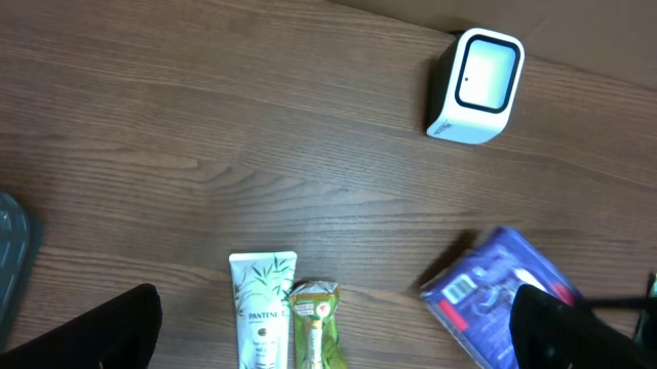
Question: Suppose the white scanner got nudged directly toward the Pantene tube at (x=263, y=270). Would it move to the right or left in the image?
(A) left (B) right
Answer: A

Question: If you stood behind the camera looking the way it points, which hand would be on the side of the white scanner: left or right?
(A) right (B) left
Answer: A

